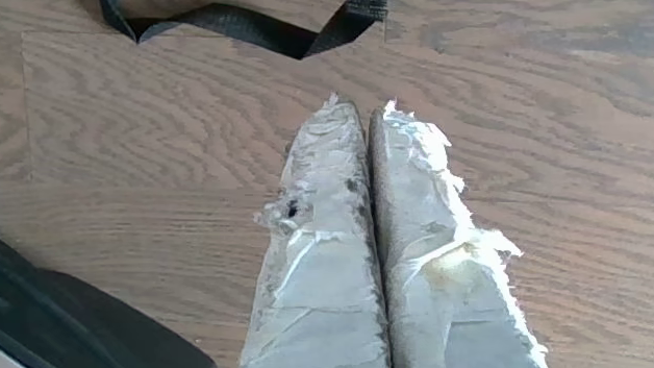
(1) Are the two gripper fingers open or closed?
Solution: They are closed or nearly closed, side by side.
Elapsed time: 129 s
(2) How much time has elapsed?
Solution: 129 seconds
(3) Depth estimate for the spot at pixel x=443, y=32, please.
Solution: approx. 54.2cm
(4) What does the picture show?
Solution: Two worn, pale wrapped gripper fingers point out over a brown wood-grain surface, with a black strap lying beyond them.
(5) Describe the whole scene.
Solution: Two long, pale fingers with torn, frayed wrapping reach in from the bottom over a brown wood-grain surface. A twisted black strap lies near the top, and a dark object is partly visible at the lower left.
